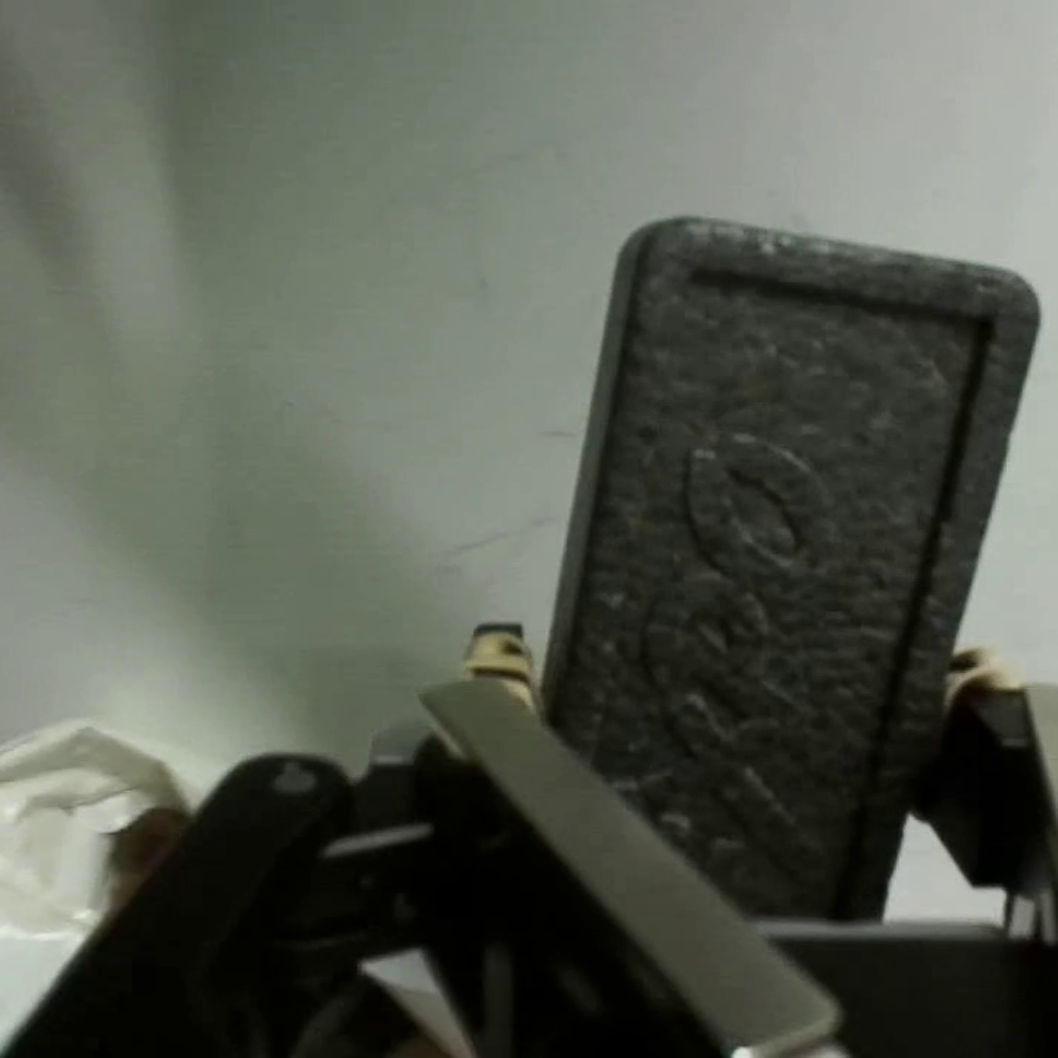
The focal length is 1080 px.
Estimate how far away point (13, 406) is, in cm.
31.5
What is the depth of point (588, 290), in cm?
25.7
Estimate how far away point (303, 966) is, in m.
0.108
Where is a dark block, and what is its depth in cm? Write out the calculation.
Position in the image: (811, 362)
Edge pixels: (570, 535), (963, 607)
Apparent size = sqrt((963 - 570)^2 + (607 - 535)^2) = 400 px
Actual size ≈ 5.0 cm
Depth = focal length * actual size / apparent size = 1080 * 5.0 / 400 = 13.5 cm
